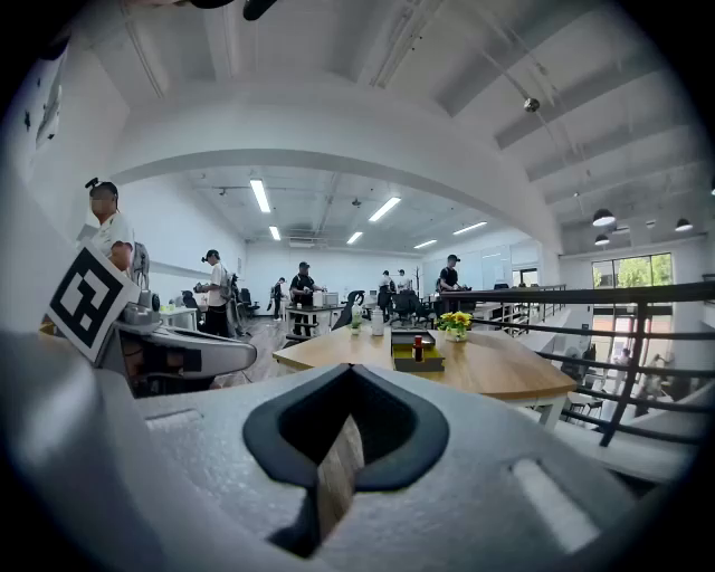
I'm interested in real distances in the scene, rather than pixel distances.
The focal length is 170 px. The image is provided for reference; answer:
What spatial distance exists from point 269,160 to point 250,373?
96.95 inches

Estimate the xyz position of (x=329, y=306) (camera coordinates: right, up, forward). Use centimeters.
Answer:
(-46.9, -40.5, 289.6)

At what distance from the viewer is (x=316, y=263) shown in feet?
18.706

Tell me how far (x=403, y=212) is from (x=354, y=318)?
15.422ft

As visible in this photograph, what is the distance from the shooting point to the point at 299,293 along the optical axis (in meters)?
3.079

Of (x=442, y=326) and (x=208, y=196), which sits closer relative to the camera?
(x=442, y=326)

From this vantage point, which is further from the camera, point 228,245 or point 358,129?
point 228,245

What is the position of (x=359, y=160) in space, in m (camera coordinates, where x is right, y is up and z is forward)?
(0.028, 1.047, 1.247)

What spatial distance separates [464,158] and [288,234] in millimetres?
5499

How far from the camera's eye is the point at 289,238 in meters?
5.497

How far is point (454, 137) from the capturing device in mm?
1666

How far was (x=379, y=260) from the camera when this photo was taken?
610.5cm

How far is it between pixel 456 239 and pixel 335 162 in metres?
5.815

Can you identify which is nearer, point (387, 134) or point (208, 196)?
point (387, 134)

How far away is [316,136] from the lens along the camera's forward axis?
112.1 centimetres

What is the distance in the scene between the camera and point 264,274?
215.18 inches

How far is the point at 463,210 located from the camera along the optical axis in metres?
4.455

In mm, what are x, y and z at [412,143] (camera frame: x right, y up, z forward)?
(597, 1470, 1422)

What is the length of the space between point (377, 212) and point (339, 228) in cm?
235.6

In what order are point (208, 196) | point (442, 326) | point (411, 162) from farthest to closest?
point (208, 196) → point (411, 162) → point (442, 326)

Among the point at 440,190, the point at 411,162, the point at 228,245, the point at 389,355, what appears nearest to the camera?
the point at 389,355

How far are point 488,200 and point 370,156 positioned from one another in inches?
68.97

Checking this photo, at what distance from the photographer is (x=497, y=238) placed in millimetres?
4411
